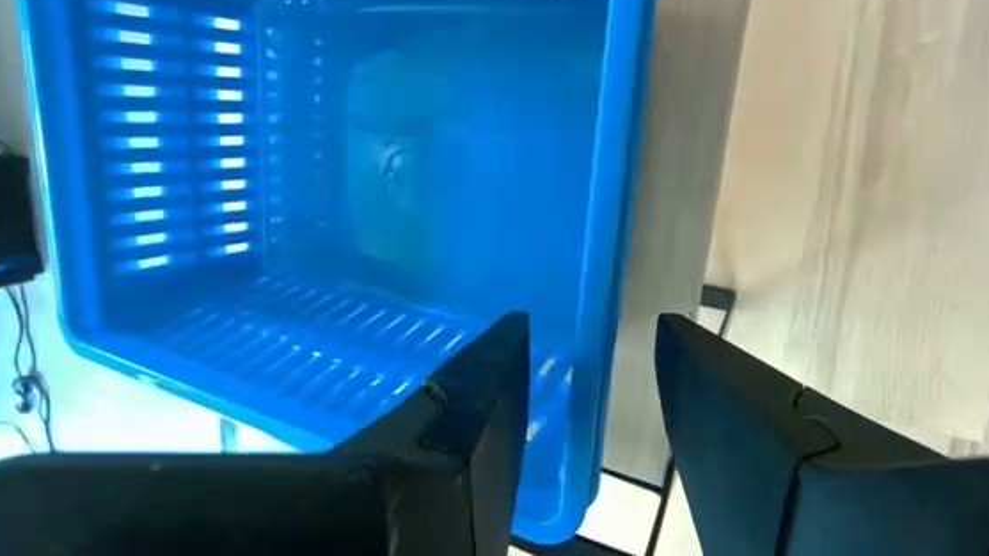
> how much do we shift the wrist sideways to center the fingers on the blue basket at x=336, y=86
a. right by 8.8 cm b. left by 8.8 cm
b
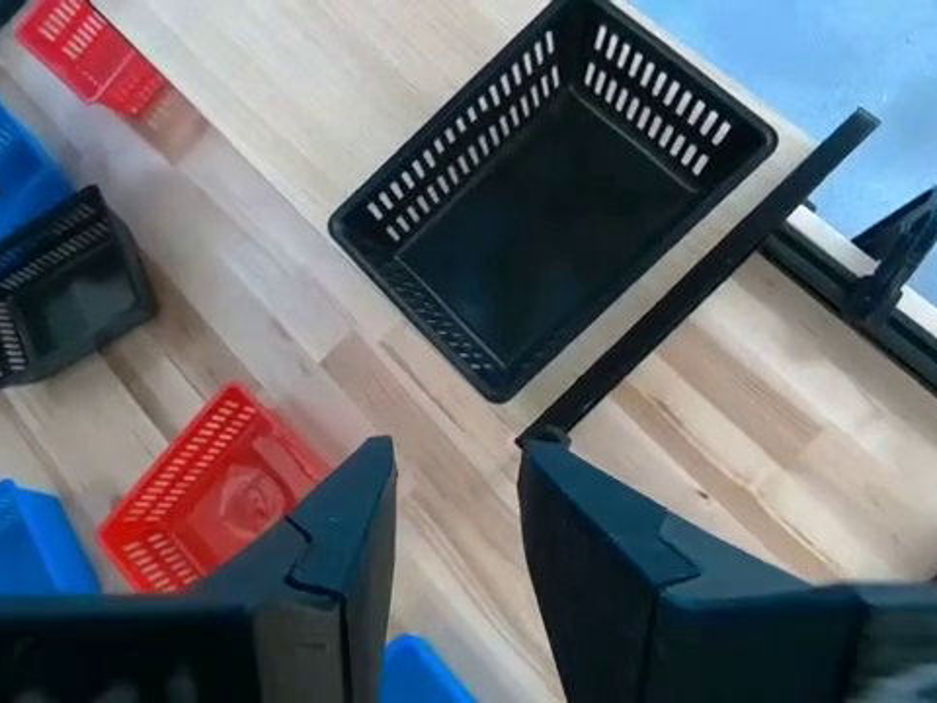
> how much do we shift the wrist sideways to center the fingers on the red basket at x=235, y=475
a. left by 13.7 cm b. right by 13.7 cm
a
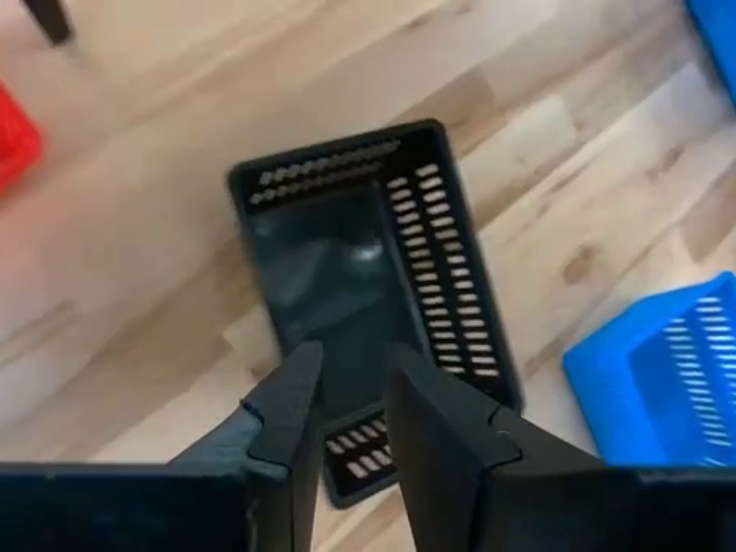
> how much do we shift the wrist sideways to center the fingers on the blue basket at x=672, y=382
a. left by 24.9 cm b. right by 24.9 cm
b
